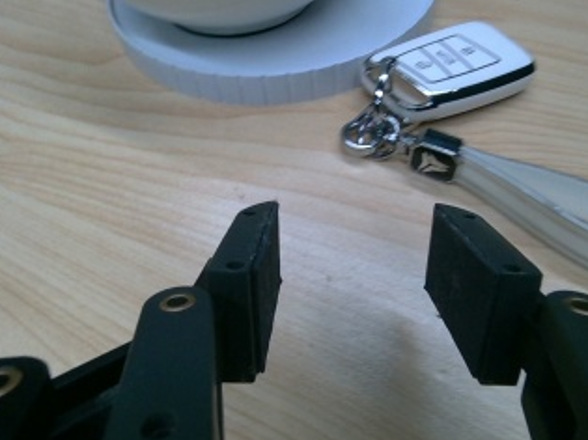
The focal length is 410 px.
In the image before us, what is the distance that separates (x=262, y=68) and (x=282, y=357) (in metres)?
0.115

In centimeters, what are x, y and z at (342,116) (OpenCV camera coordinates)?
(2.1, -4.4, 17.0)

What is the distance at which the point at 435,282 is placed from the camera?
97mm

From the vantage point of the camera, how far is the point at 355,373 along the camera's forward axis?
0.377ft

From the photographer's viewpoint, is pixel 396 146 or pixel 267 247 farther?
pixel 396 146

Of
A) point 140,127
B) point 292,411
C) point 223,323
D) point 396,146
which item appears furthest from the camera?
point 140,127

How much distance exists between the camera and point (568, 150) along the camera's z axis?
15.1 cm

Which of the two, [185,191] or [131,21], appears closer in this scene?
[185,191]

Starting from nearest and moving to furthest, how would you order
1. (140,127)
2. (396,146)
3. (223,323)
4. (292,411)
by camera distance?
(223,323) → (292,411) → (396,146) → (140,127)

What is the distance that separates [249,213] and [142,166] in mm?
84

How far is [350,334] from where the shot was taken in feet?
0.398

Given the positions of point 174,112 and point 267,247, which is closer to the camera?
point 267,247

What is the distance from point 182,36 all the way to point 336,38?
70 mm

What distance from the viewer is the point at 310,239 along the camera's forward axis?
140mm

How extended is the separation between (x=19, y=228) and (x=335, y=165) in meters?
0.118

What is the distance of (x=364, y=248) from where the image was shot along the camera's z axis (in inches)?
5.36

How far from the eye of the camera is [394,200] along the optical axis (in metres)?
0.146

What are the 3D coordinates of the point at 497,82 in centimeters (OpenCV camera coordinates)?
(8.2, -5.5, 15.7)

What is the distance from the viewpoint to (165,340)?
0.061m

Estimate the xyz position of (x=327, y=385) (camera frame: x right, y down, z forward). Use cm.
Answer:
(1.0, 4.7, 11.4)

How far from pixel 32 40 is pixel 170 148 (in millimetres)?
117

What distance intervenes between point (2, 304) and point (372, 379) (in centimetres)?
12.1

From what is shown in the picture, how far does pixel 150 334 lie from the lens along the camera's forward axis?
6.3 cm
